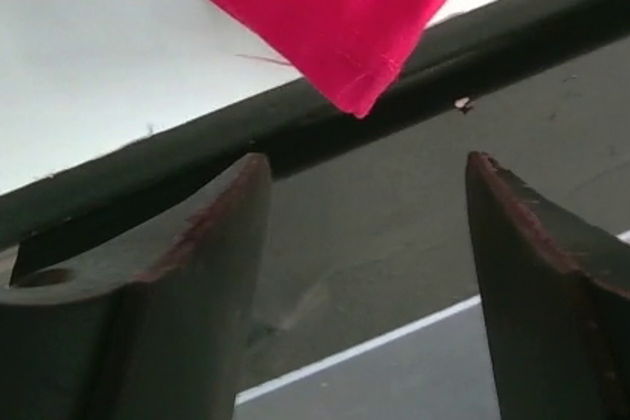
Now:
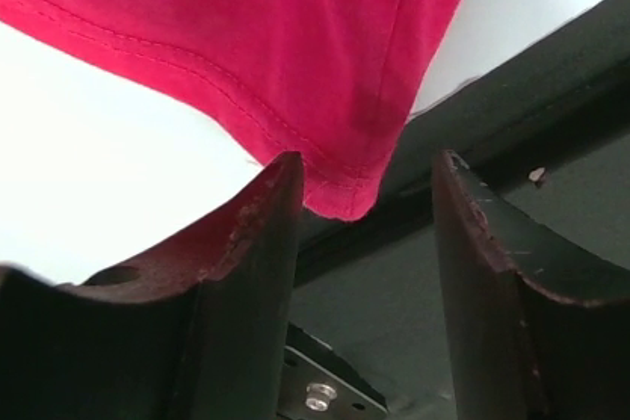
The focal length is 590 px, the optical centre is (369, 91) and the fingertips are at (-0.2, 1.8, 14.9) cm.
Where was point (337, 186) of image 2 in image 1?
[370, 81]
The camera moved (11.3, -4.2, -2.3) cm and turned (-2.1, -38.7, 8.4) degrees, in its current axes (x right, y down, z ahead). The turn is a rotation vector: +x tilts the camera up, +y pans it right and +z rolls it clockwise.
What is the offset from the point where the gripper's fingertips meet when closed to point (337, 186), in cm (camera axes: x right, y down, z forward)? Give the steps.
Match in image 1: (370, 81)
Lens distortion: small
With the camera's turn undone = (370, 81) rotated by (2.1, 38.7, -8.4) degrees = (838, 17)
Disparity in x = 838 - 337 = 501 px
Pixels from centre = 838 - 369 = 469 px
Depth = (focal length * move right - pixels from centre * move ahead) / disparity = (590 * 11.3 - 469 * (-2.3)) / 501 = (6667 - (-1078.7)) / 501 = 7745.7 / 501 = 15.5 cm
Right of the camera = (x - centre x) * depth / focal length = (337 - 369) * 15.5 / 590 = -0.8 cm
Down from the camera = (y - centre y) * depth / focal length = (186 - 91) * 15.5 / 590 = 2.5 cm
Offset = (right, down, depth) - fingertips = (-0.8, 2.5, 15.5) - (-0.2, 1.8, 14.9) = (-0.6, 0.7, 0.6) cm
Between the fingers? yes
